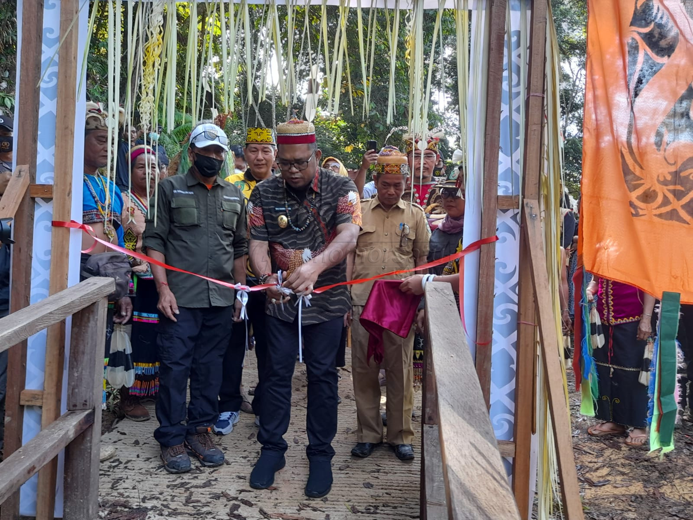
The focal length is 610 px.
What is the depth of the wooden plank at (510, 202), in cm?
275.2
